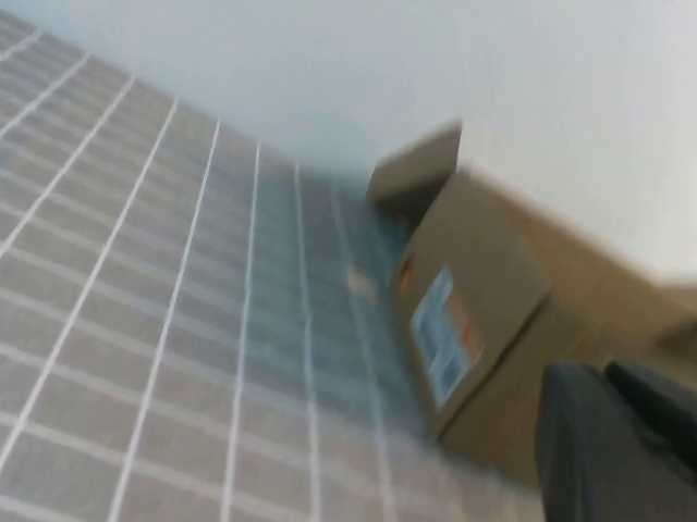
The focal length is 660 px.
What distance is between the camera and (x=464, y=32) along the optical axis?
719 mm

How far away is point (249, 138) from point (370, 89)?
0.149 metres

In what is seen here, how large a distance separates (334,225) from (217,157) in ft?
0.451

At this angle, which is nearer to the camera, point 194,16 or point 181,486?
point 181,486

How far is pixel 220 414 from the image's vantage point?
0.357 meters

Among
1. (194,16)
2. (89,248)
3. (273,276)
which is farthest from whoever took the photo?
(194,16)

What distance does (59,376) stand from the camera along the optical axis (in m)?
0.321

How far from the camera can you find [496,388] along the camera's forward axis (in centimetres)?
42.5

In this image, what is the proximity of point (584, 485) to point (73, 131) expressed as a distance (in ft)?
1.830

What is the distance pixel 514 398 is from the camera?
16.91 inches

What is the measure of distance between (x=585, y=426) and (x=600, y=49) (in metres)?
0.742

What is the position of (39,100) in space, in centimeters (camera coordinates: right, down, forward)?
(-26.0, -15.0, 56.9)

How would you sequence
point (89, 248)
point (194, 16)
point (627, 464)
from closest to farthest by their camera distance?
point (627, 464) < point (89, 248) < point (194, 16)

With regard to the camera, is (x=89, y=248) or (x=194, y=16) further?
(x=194, y=16)

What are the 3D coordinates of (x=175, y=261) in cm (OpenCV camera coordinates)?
(-11.8, -1.0, 46.3)

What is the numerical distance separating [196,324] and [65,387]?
0.349 feet

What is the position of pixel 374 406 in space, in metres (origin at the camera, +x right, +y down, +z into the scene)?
(0.020, 0.088, 0.441)

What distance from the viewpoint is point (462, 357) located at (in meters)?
0.454

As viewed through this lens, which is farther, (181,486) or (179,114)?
(179,114)

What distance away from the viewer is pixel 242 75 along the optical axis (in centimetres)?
72.9

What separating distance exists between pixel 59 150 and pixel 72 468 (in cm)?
30.7

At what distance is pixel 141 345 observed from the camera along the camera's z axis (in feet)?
1.214

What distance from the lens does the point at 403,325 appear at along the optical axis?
55.4cm
